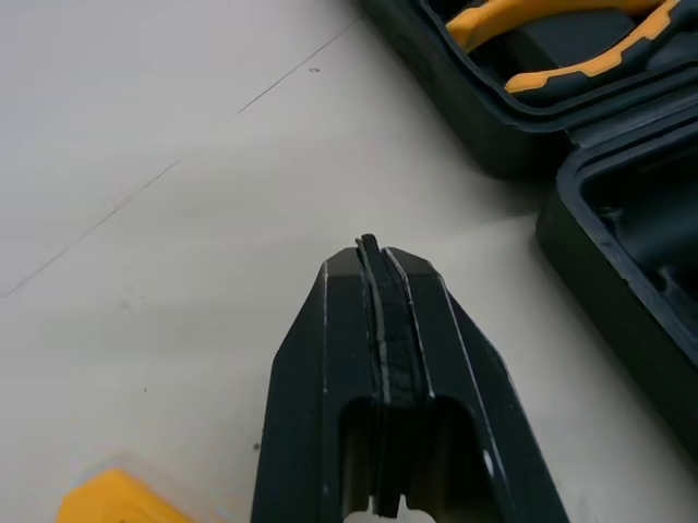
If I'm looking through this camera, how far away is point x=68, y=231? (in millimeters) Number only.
137
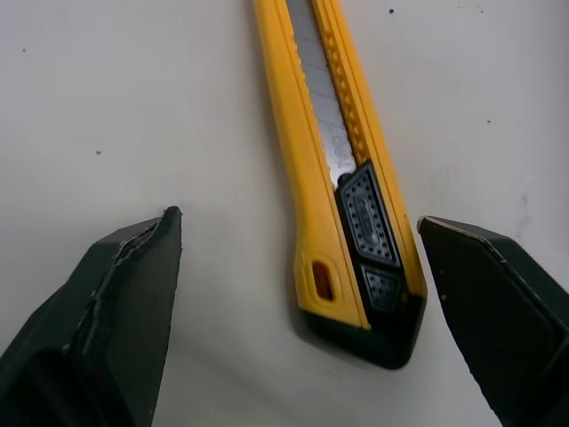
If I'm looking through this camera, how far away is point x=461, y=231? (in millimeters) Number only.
79
